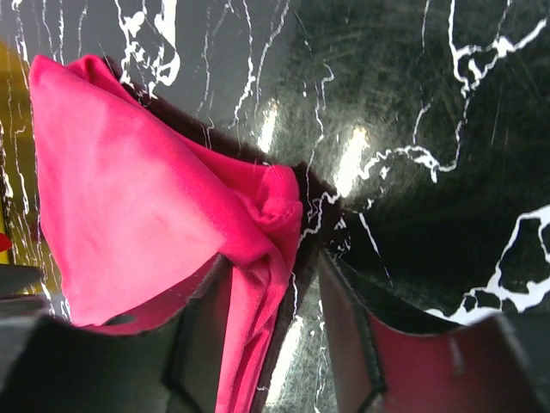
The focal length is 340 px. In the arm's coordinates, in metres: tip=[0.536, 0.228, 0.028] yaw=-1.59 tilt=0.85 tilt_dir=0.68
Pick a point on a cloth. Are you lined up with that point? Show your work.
Cloth: pixel (142, 204)
Going straight down, the gripper lands at: (274, 254)
Offset right in the image ≈ -0.070 m
Offset up in the image ≈ 0.017 m
Image right, in the arm's axes = (cos(yaw), sin(yaw)) = (cos(-1.59), sin(-1.59)) = (-0.019, -1.000)
Image up, in the arm's axes = (-sin(yaw), cos(yaw)) = (1.000, -0.019)
Move = offset right × image right + offset up × image up = -0.070 × (-0.019, -1.000) + 0.017 × (1.000, -0.019) = (0.018, 0.070) m
Goal = tip + move = (0.536, 0.228) + (0.018, 0.070) = (0.554, 0.298) m
Distance to move = √(0.018² + 0.070²) = 0.072 m
Lined up (within 0.02 m)? 0.072 ≥ 0.02, so no
